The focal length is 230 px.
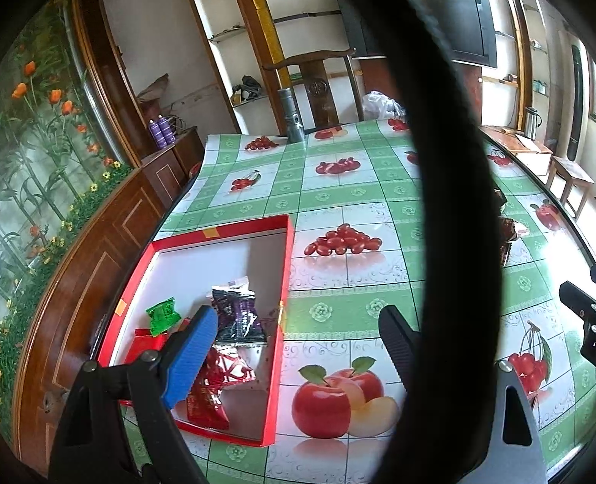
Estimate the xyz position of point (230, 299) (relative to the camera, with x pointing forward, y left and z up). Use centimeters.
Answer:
(21.2, 6.5, -5.5)

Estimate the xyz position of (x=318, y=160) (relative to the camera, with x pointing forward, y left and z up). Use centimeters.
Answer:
(48.0, -4.4, 17.6)

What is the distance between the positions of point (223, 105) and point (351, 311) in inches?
65.38

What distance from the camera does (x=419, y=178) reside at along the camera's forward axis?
1.154ft

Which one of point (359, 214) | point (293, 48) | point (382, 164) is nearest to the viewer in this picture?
point (359, 214)

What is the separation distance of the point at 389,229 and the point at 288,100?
432 millimetres

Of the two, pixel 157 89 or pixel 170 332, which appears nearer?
pixel 170 332

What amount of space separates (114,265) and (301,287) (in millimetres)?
1082

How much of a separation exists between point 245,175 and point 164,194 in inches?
42.98

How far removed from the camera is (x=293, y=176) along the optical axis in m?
0.449

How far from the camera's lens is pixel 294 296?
253 millimetres

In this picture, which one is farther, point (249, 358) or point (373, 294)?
point (373, 294)

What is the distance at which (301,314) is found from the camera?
0.771 feet

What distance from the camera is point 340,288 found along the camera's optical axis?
0.247 m

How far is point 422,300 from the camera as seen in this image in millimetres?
207

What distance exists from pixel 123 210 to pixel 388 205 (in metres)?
1.233

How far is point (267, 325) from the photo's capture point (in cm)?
21.1

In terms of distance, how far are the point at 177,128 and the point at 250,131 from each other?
576mm

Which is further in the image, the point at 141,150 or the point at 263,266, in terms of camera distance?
the point at 141,150

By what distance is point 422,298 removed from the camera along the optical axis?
0.209m

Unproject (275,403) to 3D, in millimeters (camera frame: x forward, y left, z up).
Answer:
(165, 19, -138)

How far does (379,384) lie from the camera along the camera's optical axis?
16.5cm

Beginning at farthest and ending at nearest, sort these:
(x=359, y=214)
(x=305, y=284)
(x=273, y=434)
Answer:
(x=359, y=214)
(x=305, y=284)
(x=273, y=434)
